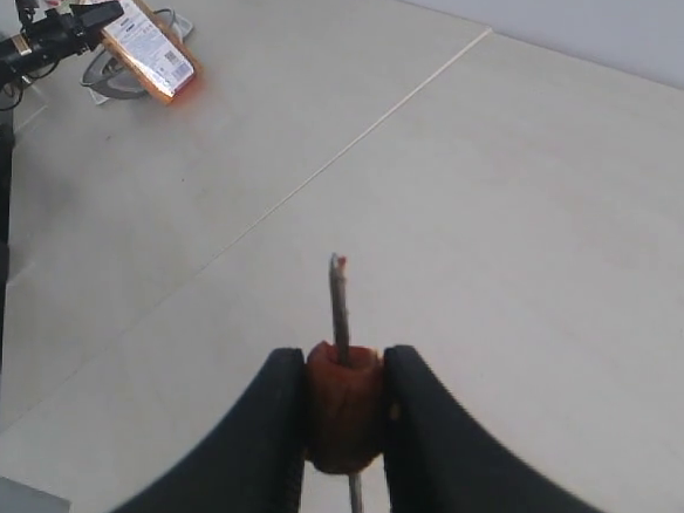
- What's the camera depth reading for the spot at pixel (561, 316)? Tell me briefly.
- Somewhere near 39.3 cm.
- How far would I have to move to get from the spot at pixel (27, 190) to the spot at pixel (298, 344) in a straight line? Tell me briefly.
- They're about 82.1 cm apart.
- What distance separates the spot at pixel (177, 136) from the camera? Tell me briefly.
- Estimated at 88.8 cm.
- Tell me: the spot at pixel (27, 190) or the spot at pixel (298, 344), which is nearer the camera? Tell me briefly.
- It's the spot at pixel (298, 344).
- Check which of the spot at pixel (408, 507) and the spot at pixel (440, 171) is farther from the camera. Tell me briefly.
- Looks like the spot at pixel (440, 171).
